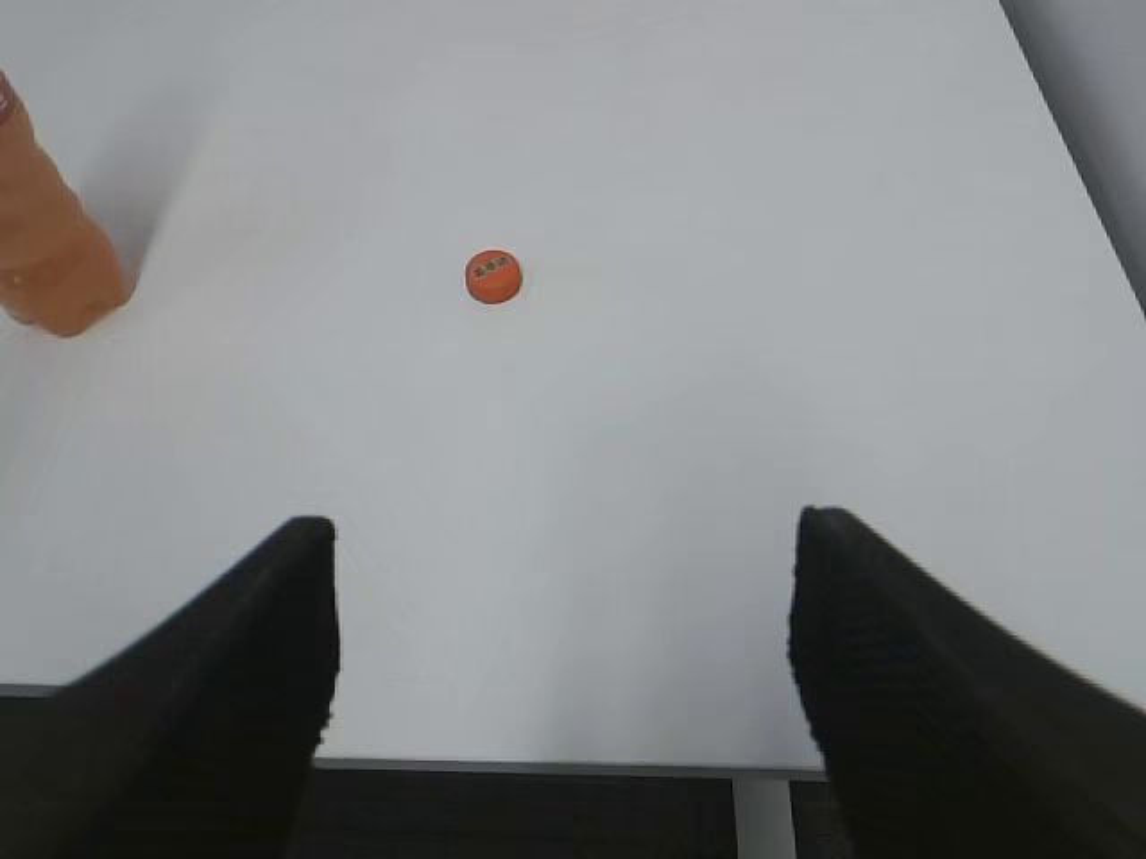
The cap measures 30 millimeters across.
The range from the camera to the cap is 453 millimeters.
